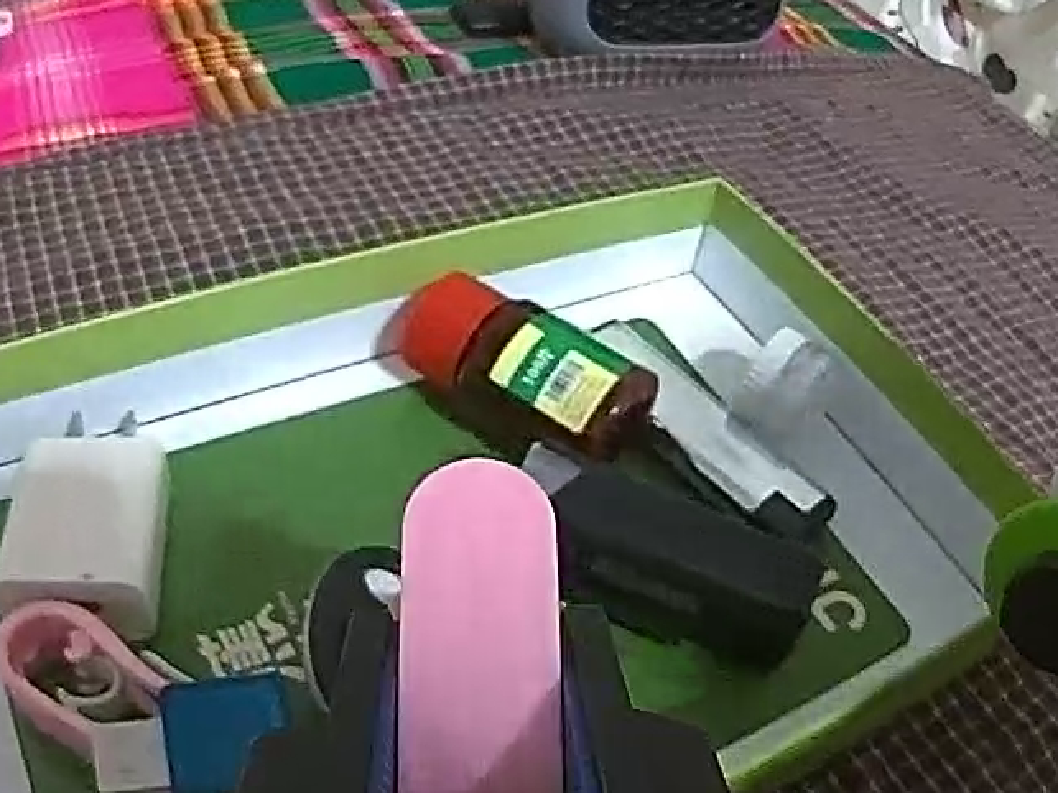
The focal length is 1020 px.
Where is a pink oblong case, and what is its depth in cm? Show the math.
Position in the image: (476, 657)
Edge pixels: (397, 671), (562, 670)
Size in the image = sqrt((562 - 397)^2 + (671 - 670)^2) = 165 px
Physical size ≈ 1.7 cm
Distance = focal length * physical size / size in the image = 1020 * 1.7 / 165 = 10.5 cm
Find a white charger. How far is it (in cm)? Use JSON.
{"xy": [81, 537], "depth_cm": 18.9}
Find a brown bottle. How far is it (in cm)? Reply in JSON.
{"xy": [533, 380], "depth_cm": 22.2}
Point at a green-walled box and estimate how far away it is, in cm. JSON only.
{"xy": [866, 708], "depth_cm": 16.9}
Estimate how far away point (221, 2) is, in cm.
42.2
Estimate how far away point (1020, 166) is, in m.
0.391
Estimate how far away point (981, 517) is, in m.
0.219
